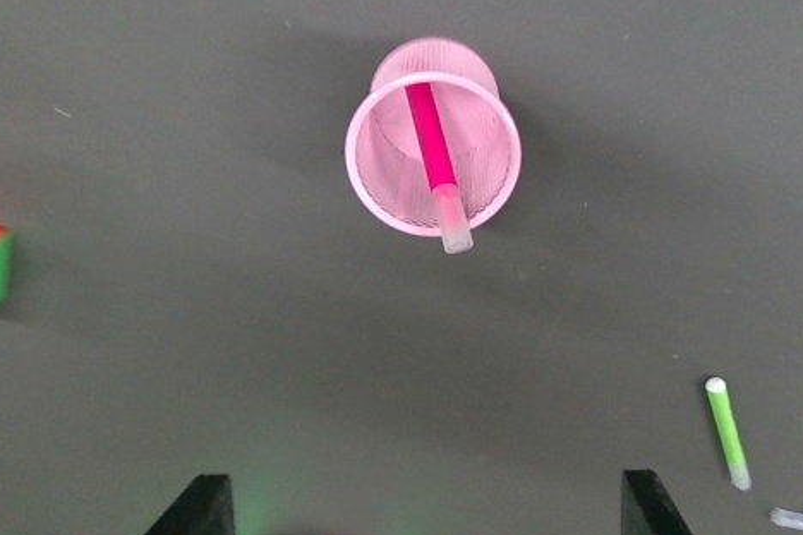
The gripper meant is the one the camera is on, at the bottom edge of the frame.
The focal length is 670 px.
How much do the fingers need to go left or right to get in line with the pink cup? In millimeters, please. 42 millimeters left
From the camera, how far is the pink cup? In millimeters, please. Roughly 396 millimeters
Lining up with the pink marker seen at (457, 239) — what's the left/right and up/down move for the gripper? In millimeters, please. 3 millimeters right / 60 millimeters up
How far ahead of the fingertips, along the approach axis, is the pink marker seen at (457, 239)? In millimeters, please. Roughly 173 millimeters
